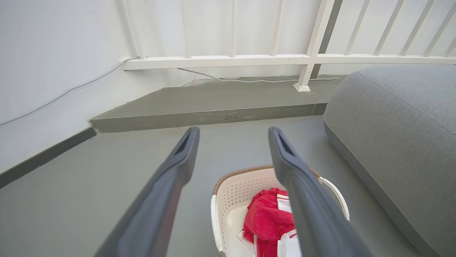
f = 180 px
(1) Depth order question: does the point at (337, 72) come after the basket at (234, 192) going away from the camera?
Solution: yes
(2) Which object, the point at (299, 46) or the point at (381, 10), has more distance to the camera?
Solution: The point at (299, 46) is the farther one.
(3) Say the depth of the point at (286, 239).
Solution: The depth is 0.373 metres.
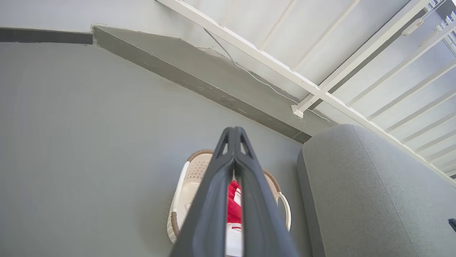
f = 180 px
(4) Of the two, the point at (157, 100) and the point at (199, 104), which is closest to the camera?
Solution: The point at (157, 100), by the look of it.
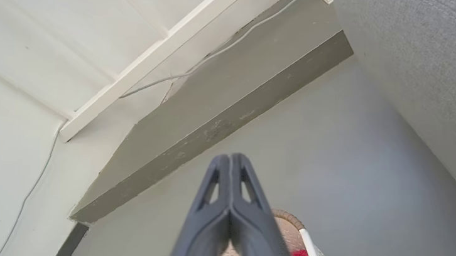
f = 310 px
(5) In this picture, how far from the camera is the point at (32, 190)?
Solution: 0.873 metres.
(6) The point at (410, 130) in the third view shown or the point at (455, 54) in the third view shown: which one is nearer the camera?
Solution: The point at (455, 54) in the third view shown is closest.
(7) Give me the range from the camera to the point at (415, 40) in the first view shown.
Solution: About 0.850 metres.
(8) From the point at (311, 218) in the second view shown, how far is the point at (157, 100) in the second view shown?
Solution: Best guess: 0.681 metres.
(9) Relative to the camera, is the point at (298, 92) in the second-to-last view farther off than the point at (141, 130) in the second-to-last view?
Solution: yes
